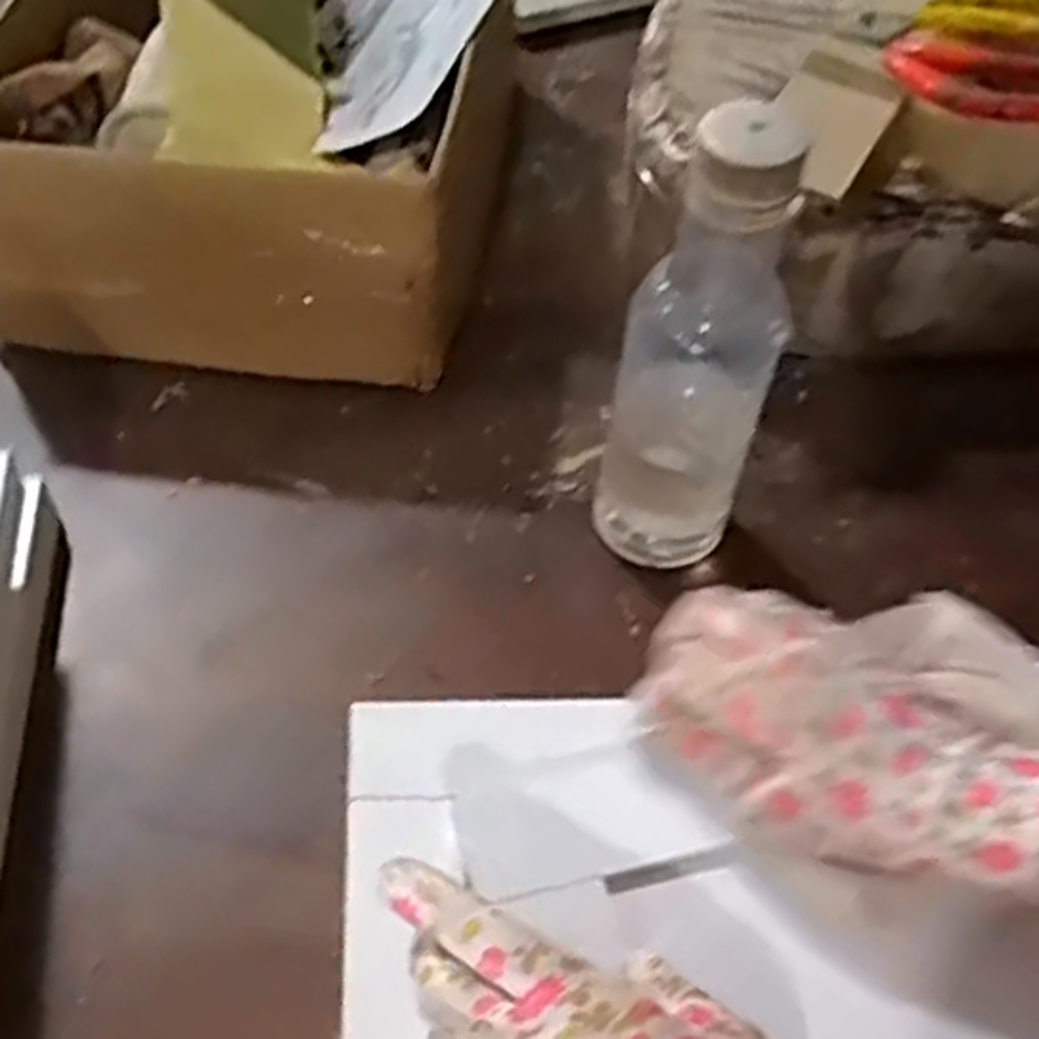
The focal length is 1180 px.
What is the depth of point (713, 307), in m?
0.48
